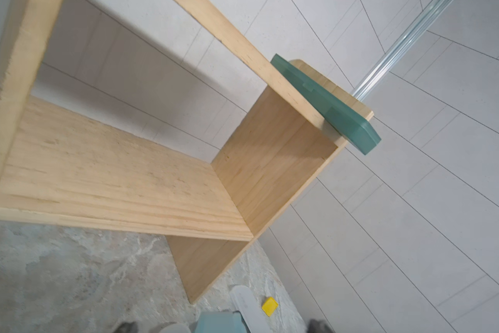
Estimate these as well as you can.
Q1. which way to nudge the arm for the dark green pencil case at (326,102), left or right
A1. Right for the dark green pencil case at (326,102).

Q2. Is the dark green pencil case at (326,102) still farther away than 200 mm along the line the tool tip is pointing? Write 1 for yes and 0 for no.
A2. 1

